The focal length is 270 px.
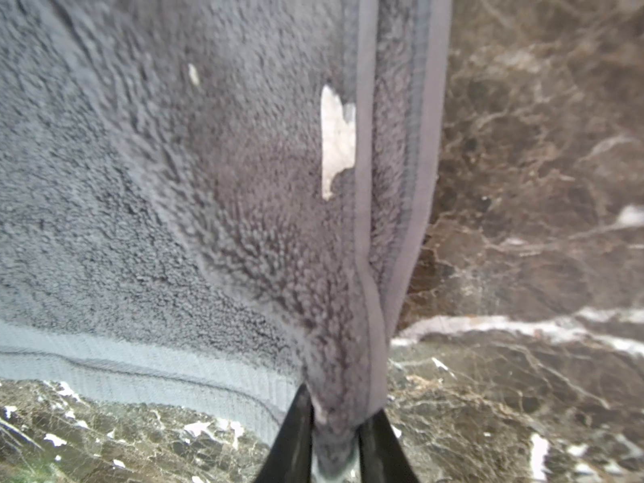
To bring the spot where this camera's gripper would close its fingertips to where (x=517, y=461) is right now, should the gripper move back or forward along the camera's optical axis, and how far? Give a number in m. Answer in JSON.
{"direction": "forward", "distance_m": 0.022}

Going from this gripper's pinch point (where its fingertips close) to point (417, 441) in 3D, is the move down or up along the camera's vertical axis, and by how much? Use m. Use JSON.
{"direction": "down", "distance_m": 0.038}

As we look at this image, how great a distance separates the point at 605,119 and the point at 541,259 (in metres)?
0.04

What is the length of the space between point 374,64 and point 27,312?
166 millimetres

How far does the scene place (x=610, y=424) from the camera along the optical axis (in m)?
0.10

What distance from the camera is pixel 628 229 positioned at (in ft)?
0.26

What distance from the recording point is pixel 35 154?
8.6 cm

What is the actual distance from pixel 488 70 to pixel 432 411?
0.12 m

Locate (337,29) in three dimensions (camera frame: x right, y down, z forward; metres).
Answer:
(0.005, -0.055, 0.074)

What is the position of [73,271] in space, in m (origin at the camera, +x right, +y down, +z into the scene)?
(-0.092, 0.010, 0.104)

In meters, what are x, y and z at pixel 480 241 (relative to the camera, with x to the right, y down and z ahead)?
(0.054, 0.000, 0.089)

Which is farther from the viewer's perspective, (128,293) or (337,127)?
(128,293)

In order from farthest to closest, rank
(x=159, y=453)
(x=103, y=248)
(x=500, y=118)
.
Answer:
(x=159, y=453) → (x=103, y=248) → (x=500, y=118)

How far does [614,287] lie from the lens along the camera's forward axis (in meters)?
0.08

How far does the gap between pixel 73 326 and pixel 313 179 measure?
12.4 cm

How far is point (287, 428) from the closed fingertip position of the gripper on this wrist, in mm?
26

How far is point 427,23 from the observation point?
0.07 metres

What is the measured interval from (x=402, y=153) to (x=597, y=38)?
0.05 meters

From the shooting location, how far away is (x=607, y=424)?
3.96 inches

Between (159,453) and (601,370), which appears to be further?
(159,453)

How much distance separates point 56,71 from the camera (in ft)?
0.25

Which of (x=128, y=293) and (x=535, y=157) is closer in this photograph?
(x=535, y=157)

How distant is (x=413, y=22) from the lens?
0.07 m

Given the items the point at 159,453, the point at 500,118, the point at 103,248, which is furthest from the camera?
the point at 159,453

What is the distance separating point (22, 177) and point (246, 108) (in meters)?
0.07

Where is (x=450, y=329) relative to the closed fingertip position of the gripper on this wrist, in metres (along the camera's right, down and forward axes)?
(0.047, -0.019, 0.009)

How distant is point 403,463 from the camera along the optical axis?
0.196 feet
